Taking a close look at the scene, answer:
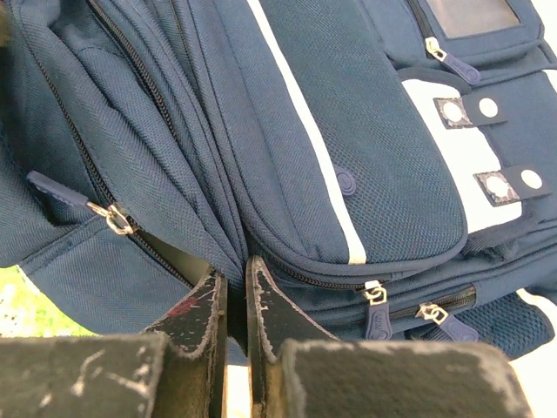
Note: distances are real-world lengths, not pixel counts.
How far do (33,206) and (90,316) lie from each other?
55 millimetres

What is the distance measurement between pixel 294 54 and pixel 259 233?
12.2 cm

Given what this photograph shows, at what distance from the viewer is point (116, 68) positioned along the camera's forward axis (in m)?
0.14

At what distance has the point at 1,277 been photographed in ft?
0.84

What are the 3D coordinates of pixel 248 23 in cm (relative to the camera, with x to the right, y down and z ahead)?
(-1.5, -9.4, 18.9)

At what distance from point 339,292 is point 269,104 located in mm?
89

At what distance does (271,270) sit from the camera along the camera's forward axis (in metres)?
0.14

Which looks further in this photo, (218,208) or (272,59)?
(272,59)

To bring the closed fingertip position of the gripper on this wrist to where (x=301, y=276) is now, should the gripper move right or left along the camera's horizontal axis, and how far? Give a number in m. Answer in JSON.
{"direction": "right", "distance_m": 0.023}

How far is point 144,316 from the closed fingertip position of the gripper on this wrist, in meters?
0.05

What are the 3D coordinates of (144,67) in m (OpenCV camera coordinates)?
(-0.050, -0.053, 0.138)

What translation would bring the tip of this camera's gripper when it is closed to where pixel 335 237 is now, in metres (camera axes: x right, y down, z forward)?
(0.038, -0.010, 0.007)

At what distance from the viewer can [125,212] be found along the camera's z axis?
0.449 ft

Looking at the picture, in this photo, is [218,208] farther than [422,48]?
No

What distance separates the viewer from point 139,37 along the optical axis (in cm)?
14.1

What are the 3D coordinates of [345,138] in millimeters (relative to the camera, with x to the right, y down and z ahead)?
(34, -36, 195)

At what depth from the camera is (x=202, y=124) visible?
134 mm

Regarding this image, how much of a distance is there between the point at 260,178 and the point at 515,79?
10.33 inches

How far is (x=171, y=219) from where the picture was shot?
121 millimetres

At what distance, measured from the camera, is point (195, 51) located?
14.5 cm

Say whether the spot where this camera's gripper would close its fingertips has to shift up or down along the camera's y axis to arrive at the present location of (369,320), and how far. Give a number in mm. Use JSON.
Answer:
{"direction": "down", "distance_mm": 27}

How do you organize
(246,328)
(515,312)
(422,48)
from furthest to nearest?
(422,48) → (515,312) → (246,328)

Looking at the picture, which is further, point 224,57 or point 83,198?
point 224,57

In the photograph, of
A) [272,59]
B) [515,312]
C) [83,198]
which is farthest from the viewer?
[515,312]

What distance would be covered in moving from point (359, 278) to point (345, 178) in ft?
0.15

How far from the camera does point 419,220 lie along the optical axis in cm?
19.0
